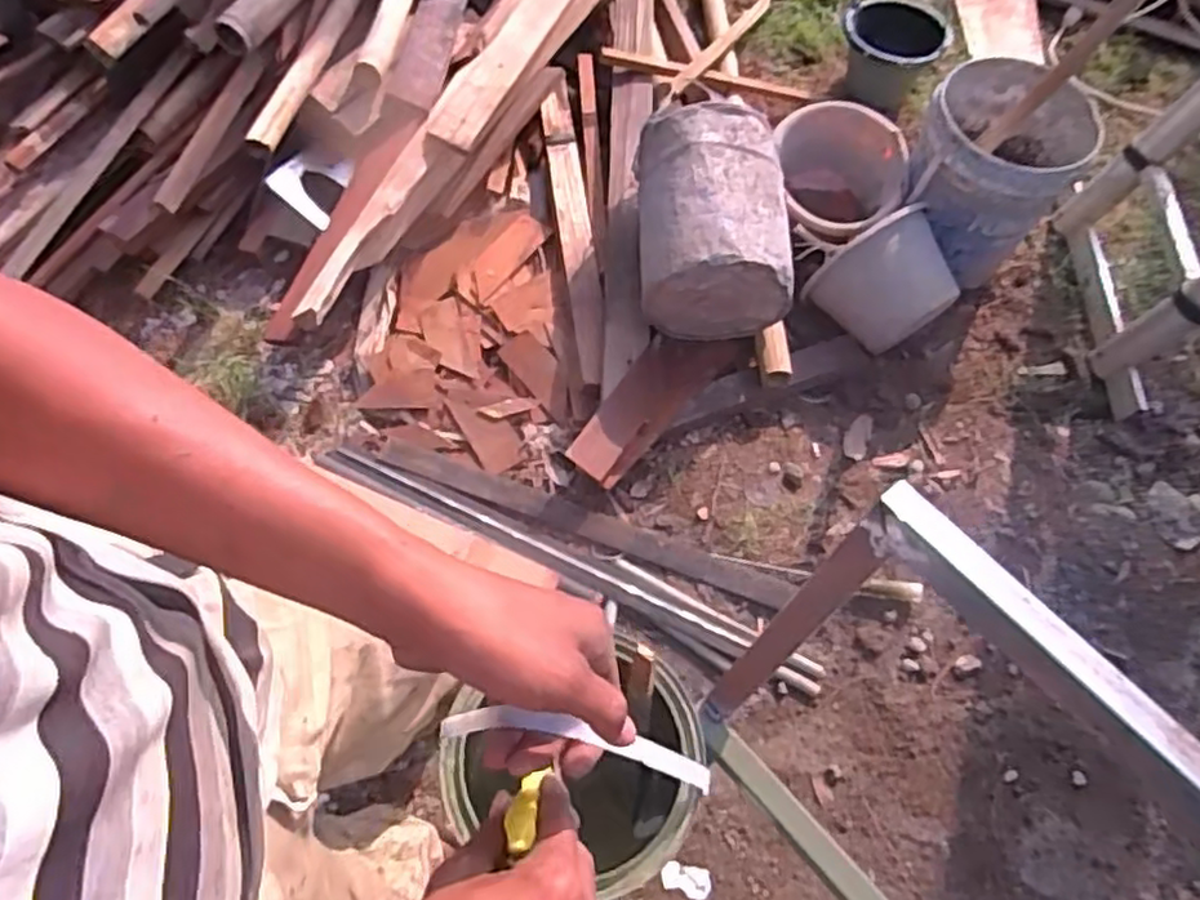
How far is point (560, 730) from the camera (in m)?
0.454
